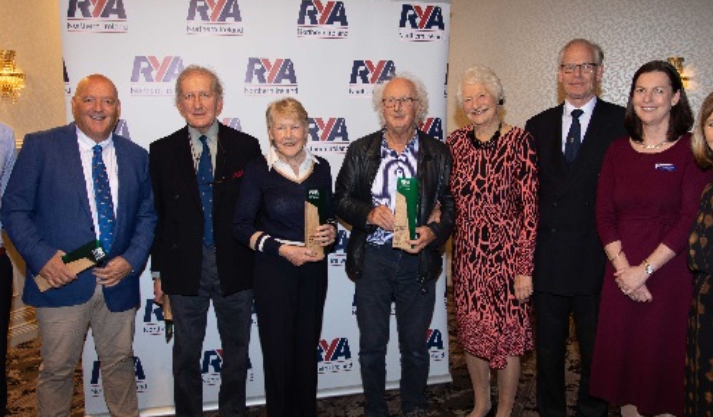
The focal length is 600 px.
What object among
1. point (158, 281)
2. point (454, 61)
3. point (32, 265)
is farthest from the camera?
point (454, 61)

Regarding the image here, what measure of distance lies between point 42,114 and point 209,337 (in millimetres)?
2951

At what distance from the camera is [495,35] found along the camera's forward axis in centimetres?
666

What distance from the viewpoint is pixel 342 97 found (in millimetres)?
3608

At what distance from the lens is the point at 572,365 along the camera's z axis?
4.24m

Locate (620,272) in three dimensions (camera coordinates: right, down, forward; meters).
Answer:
(1.10, 0.26, 2.46)

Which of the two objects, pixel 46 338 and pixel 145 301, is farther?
pixel 145 301

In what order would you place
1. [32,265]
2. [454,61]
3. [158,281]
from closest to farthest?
[32,265], [158,281], [454,61]

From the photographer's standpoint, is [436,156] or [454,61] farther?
[454,61]

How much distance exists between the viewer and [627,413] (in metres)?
2.70

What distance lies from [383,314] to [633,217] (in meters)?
1.26

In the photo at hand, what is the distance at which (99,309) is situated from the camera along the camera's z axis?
111 inches

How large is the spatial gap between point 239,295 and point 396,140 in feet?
3.65

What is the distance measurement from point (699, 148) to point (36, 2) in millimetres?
5176

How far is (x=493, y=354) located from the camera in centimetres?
289

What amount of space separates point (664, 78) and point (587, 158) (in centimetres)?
49

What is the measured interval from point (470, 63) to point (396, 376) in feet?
13.6

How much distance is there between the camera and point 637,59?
6183 mm

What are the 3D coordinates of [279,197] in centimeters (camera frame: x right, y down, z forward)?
(-36, -5, 277)

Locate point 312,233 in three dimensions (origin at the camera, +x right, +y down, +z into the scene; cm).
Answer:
(-20, 11, 271)

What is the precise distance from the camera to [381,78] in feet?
11.8

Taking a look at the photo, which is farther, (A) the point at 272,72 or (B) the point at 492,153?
(A) the point at 272,72

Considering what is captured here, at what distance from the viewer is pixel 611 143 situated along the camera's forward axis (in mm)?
2647
